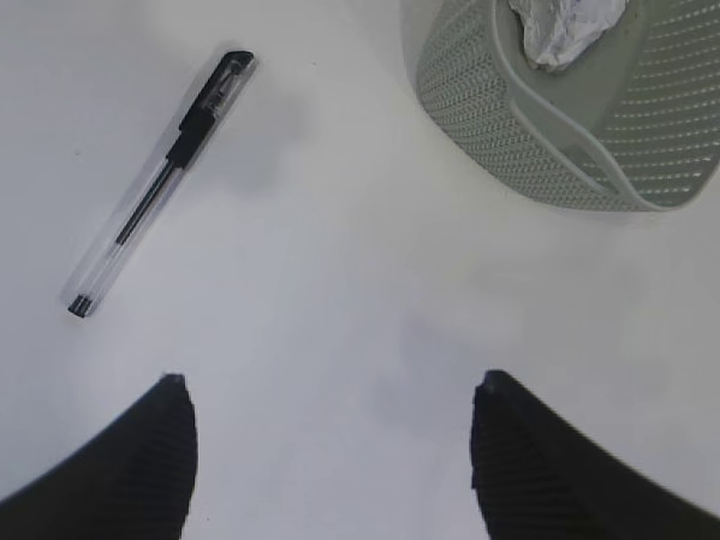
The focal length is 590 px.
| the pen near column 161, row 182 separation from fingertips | 19 cm |
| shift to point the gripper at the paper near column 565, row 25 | Right by 14 cm / up by 6 cm |
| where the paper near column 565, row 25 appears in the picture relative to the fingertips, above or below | Above |
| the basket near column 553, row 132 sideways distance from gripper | Right by 10 cm |
